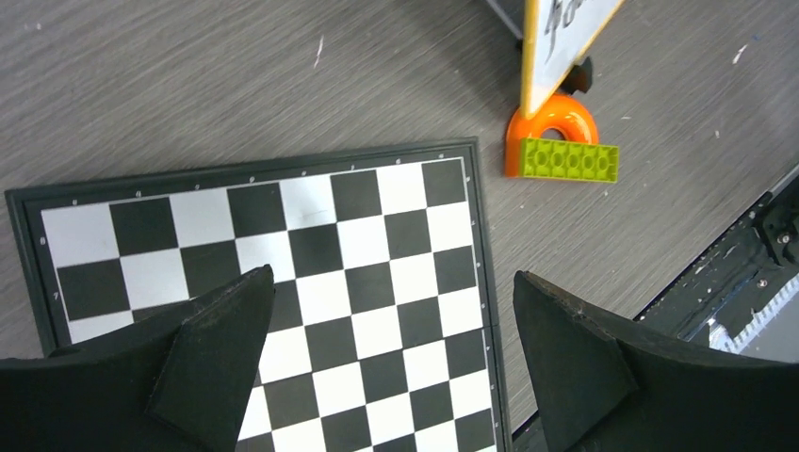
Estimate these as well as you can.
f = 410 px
- Is the whiteboard at (570, 21) or is the orange-and-green block at (553, 159) the farther one from the camera?
= orange-and-green block
- Would a ruler show the orange-and-green block at (553, 159) as wider than 0.78 inches? (Y/N)
= Y.
- What's the spatial distance between the orange-and-green block at (553, 159) and the whiteboard at (570, 21)? Give it in inches. Roughly is fine. Leave out the unit.
= 4
